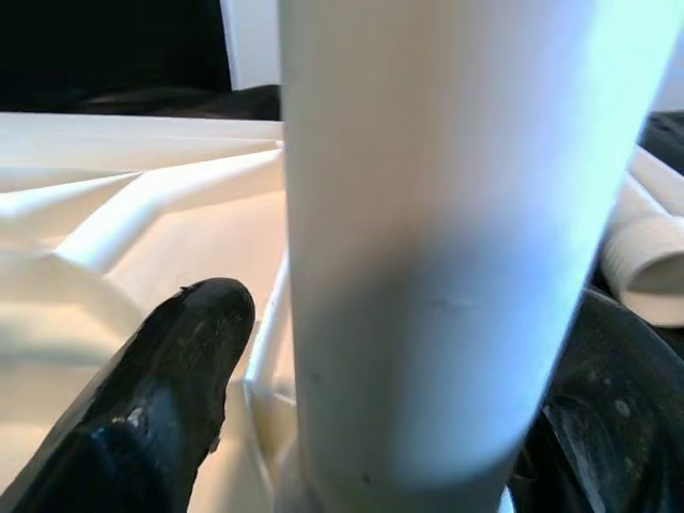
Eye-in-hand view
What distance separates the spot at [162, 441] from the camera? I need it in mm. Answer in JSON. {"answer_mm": 61}
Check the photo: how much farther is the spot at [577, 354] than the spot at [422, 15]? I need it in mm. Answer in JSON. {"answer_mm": 32}
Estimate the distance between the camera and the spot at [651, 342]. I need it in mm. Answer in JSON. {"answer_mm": 63}
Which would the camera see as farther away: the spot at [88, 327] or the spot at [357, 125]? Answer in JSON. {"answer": "spot at [88, 327]"}
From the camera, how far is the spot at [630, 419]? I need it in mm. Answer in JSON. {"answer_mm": 58}
